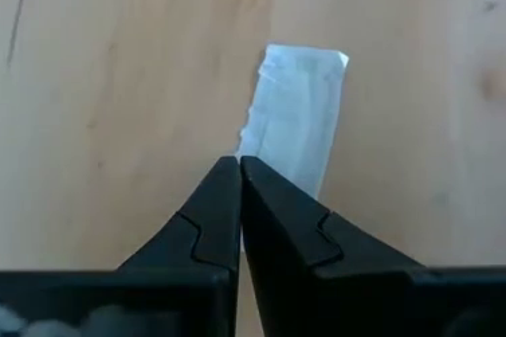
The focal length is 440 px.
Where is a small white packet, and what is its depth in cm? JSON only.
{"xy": [286, 133], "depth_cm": 10.2}
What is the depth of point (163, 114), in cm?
10.9
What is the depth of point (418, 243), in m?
0.09
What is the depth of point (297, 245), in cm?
6.6
